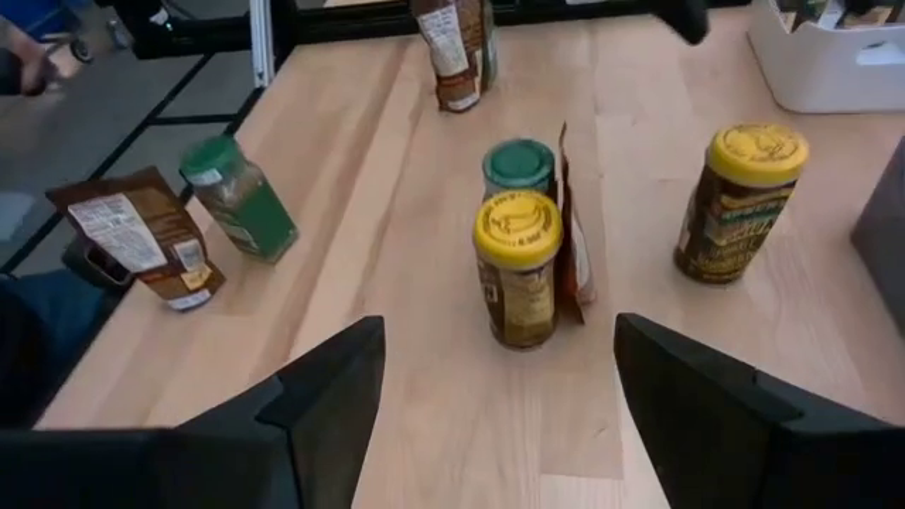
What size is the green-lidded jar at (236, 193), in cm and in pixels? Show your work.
Real size: about 10.9 cm
Endpoints: (197, 144), (284, 252)
Apparent size = sqrt((284 - 197)^2 + (252 - 144)^2) = 139 px
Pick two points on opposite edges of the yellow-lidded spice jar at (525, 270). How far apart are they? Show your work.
Real size: about 4.1 cm
Endpoints: (480, 270), (553, 270)
Apparent size = 553 - 480 = 73 px
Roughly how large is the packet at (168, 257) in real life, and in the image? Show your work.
Real size: about 11.6 cm
Endpoints: (100, 181), (206, 300)
Apparent size = sqrt((206 - 100)^2 + (300 - 181)^2) = 159 px
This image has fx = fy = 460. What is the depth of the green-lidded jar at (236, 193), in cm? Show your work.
Depth = focal length * real size / apparent size = 460 * 10.9 / 139 = 36.1 cm
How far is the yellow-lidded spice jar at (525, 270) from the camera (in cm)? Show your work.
Depth = focal length * real size / apparent size = 460 * 4.1 / 73 = 25.8 cm
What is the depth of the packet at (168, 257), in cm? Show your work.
Depth = focal length * real size / apparent size = 460 * 11.6 / 159 = 33.6 cm
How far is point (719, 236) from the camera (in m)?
0.286
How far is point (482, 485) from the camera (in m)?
0.266
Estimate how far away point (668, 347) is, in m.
0.086
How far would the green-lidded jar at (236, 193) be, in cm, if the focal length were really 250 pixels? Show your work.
Depth = focal length * real size / apparent size = 250 * 10.9 / 139 = 19.6 cm
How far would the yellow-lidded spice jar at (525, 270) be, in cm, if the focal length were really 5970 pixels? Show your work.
Depth = focal length * real size / apparent size = 5970 * 4.1 / 73 = 335.3 cm
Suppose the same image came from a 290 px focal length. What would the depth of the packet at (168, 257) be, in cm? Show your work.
Depth = focal length * real size / apparent size = 290 * 11.6 / 159 = 21.2 cm
